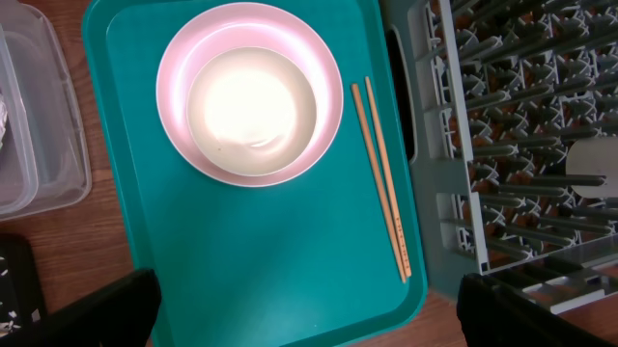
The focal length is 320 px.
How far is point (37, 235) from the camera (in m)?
0.300
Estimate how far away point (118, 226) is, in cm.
31.4
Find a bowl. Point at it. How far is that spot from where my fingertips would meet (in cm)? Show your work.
Where the fingertips would meet: pixel (306, 285), depth: about 9.5 cm
Bowl: pixel (237, 25), depth: about 32.3 cm
Ahead = object depth - fingertip depth = 32.3 - 9.5 = 22.8 cm
Right of the fingertips: about -7.4 cm
Down from the fingertips: about -18.8 cm
Straight-line distance = sqrt(ahead^2 + right^2 + down^2) = sqrt(22.8^2 + (-7.4)^2 + (-18.8)^2) = 30.5 cm
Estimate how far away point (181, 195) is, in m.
0.324
